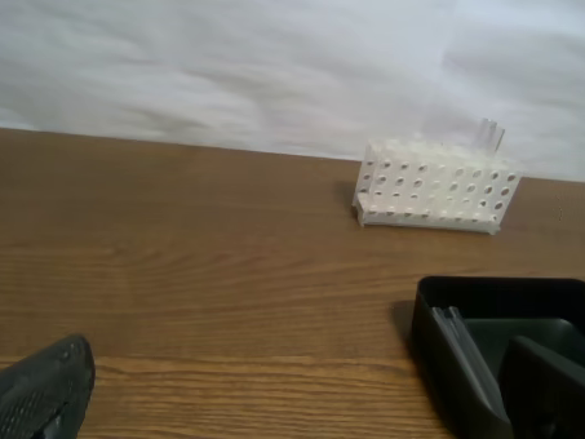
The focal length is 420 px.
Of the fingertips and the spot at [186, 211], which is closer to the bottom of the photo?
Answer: the fingertips
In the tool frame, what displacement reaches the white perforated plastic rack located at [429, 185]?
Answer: 5.3 inches to the right; 4.8 inches down; 15.2 inches forward
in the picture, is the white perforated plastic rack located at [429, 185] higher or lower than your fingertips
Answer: higher
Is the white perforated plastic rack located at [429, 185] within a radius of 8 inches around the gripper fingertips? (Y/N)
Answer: N
